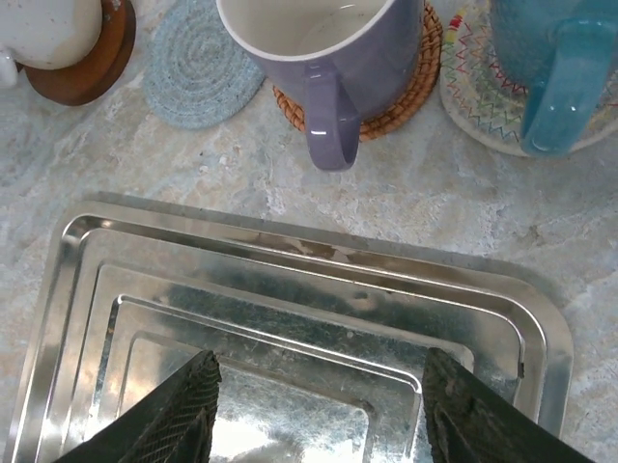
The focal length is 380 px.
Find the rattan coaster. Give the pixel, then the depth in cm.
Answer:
(417, 72), 22.0 cm

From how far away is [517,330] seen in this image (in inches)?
7.65

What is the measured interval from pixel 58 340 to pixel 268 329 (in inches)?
6.92

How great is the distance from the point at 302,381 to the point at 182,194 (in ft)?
0.496

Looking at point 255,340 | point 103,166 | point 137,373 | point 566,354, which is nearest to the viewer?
point 566,354

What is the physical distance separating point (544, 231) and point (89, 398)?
321 millimetres

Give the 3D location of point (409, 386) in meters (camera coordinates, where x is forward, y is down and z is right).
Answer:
(0.208, 0.085, 0.054)

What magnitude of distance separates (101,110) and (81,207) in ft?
0.267

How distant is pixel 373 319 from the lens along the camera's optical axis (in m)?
0.218

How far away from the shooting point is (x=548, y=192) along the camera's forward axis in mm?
197

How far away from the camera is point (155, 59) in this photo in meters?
0.280

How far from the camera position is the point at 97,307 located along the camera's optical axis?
0.923ft

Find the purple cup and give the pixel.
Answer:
(323,39)

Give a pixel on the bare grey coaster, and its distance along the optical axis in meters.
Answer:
(198, 63), 0.267 meters

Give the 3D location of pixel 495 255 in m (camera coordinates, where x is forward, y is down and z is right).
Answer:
(0.202, 0.012, 0.098)

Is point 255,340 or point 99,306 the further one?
point 99,306

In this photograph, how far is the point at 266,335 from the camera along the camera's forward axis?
0.237m

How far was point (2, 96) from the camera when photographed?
1.112 ft

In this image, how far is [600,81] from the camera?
0.375 feet

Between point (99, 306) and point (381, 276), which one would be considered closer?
point (381, 276)
